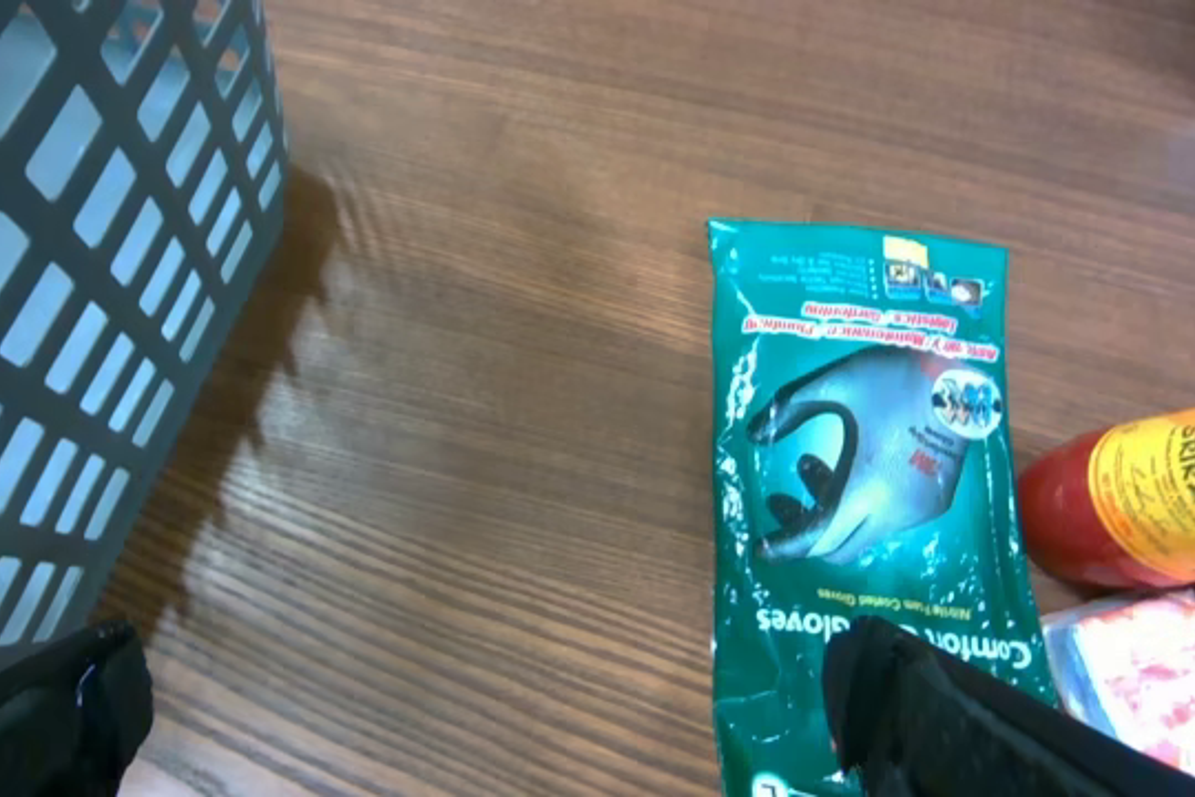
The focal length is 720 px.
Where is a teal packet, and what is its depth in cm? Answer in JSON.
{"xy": [861, 450], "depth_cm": 30.1}
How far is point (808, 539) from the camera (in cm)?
29.1
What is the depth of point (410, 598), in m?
0.297
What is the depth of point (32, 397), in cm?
18.9
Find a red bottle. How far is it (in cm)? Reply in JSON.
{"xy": [1112, 490], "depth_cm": 26.1}
